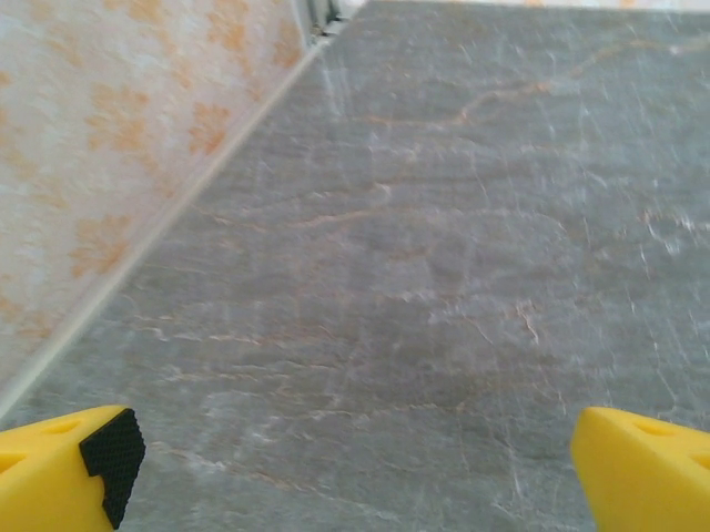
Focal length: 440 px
i need the depth for the surface at column 396, row 503
[centimeters] Number only. 17.3
The surface at column 548, row 84 — depth (centimeters)? Number only. 30.7
how far apart the surface at column 72, row 162 and the surface at column 568, row 394
[centimeters] Number only. 32.6
